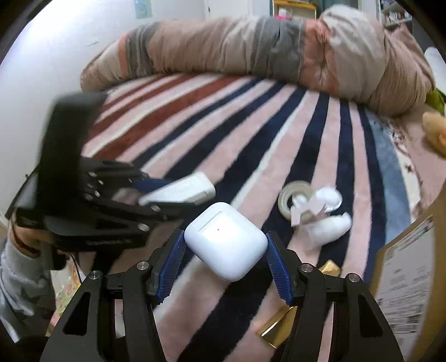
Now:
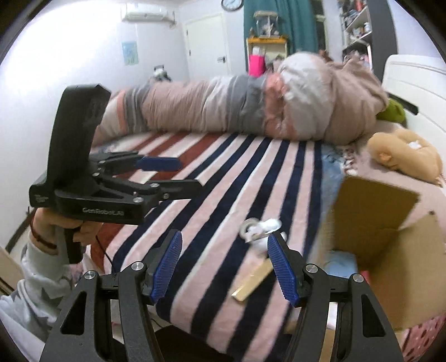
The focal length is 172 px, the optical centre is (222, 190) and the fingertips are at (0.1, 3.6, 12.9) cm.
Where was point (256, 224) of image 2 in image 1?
[306, 193]
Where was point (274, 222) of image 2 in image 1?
[333, 193]
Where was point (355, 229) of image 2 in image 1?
out of view
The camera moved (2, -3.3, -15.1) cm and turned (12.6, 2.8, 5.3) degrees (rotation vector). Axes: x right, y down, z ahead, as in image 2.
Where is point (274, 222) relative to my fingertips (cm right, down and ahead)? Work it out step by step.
Match in image 1: (333, 193)
Lens distortion: too large to triangulate
Estimated depth ~ 32.2 cm
Right of the camera ~ 10.1 cm
Down from the camera ~ 6.2 cm
From the fingertips = (right, down, depth) - fingertips = (10.1, 6.2, 32.2) - (0.1, 3.6, 12.9) = (10.0, 2.6, 19.3) cm
If I closed now, would that point be between the fingertips? no
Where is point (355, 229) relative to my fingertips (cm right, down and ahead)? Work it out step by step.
Match in image 1: out of view, so can't triangulate
Estimated depth ~ 19.0 cm
Right of the camera ~ 19.3 cm
Down from the camera ~ 5.6 cm
From the fingertips = (right, down, depth) - fingertips = (19.3, 5.6, 19.0) - (0.1, 3.6, 12.9) = (19.2, 2.0, 6.1) cm
If I closed now, would that point be between the fingertips? no
